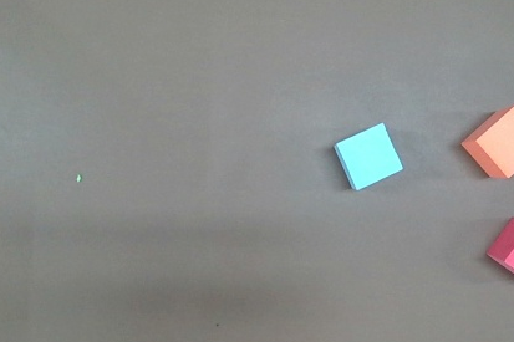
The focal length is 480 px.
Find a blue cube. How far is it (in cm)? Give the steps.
Pixel: (369, 156)
Edges: (343, 168), (392, 146)
Span in pixels = sqrt((392 - 343)^2 + (168 - 146)^2) = 54 px
True span ≈ 6.2 cm
Depth = focal length * true span / span in pixels = 480 * 6.2 / 54 = 55.1 cm
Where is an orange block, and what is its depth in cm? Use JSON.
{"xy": [507, 141], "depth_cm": 55.7}
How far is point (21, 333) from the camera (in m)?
0.64
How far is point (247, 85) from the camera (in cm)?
60.6
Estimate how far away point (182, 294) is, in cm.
63.6
